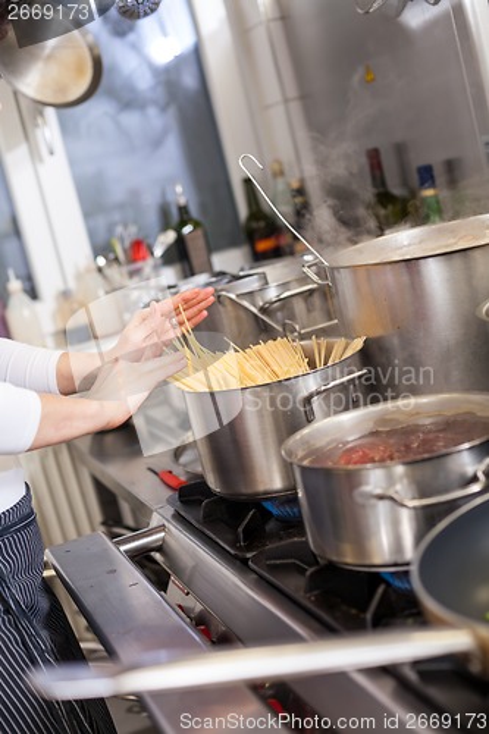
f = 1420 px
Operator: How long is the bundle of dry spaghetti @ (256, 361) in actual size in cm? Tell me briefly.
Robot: It comes to about 28cm.
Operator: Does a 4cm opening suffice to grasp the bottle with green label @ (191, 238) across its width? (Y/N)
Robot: N
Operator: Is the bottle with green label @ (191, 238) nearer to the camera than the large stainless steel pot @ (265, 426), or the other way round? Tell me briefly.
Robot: The nearer one is the large stainless steel pot.
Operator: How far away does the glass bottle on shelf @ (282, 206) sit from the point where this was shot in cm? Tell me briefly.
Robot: The camera is 337cm from the glass bottle on shelf @ (282, 206).
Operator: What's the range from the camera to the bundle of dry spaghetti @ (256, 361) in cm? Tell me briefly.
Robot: Close to 215cm.
